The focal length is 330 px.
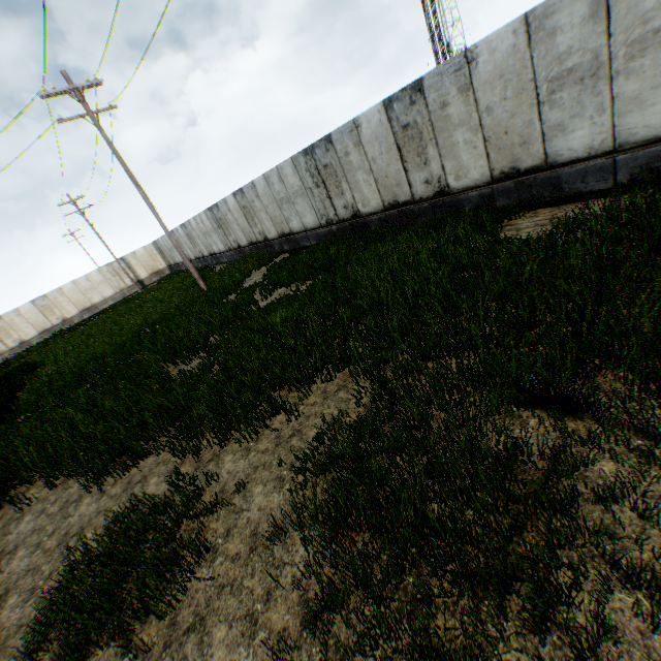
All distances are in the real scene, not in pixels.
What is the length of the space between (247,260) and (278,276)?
7.17 meters

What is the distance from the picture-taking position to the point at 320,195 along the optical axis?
1313 cm

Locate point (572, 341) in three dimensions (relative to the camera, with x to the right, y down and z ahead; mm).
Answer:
(2717, 122, 3707)

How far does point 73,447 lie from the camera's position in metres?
7.05

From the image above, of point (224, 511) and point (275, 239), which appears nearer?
point (224, 511)

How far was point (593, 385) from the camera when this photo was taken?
3307 mm

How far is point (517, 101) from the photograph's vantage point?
281 inches

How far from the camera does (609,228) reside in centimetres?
529

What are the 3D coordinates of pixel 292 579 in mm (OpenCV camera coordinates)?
(-328, 2171, 2877)

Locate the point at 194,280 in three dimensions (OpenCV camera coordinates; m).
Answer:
(-8.87, -3.27, 21.58)

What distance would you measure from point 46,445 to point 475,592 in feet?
28.5

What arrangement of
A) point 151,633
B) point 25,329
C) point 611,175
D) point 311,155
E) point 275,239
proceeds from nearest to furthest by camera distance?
point 151,633 < point 611,175 < point 311,155 < point 275,239 < point 25,329

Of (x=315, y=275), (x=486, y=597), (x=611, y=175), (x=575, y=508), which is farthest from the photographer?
(x=315, y=275)

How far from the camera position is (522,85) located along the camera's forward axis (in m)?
6.94

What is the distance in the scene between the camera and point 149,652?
3.04m

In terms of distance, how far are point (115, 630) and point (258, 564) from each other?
60.2 inches

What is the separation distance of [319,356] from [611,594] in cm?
451

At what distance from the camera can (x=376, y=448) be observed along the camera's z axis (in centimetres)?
377

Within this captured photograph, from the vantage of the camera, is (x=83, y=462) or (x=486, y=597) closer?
(x=486, y=597)

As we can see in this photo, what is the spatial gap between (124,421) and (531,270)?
27.2 ft

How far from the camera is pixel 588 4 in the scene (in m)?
5.71

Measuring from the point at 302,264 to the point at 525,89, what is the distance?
305 inches

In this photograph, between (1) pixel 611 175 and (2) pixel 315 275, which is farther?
(2) pixel 315 275
